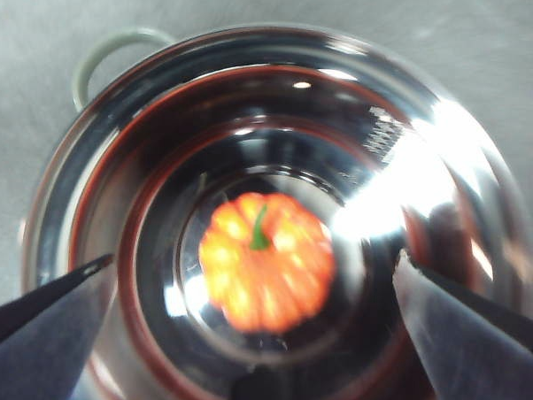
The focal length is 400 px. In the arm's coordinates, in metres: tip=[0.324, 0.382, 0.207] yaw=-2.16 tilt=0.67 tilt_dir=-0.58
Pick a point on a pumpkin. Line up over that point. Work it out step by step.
Pumpkin: pixel (266, 257)
Spot straight below the gripper: (256, 282)
Offset right in the picture ≈ 0.006 m
Offset up in the picture ≈ 0.013 m
Picture right, in the arm's axes = (cos(yaw), sin(yaw)) = (cos(-2.16), sin(-2.16)) = (-0.556, -0.831)
Picture up, in the arm's axes = (-sin(yaw), cos(yaw)) = (0.831, -0.556)
Move = offset right × picture right + offset up × picture up = 0.006 × (-0.556, -0.831) + 0.013 × (0.831, -0.556) = (0.007, -0.012) m
Goal = tip + move = (0.324, 0.382) + (0.007, -0.012) = (0.331, 0.370) m
Length of the move = √(0.007² + (-0.012)²) = 0.014 m
Lined up to begin with (within 0.02 m)? 0.014 < 0.02, so yes
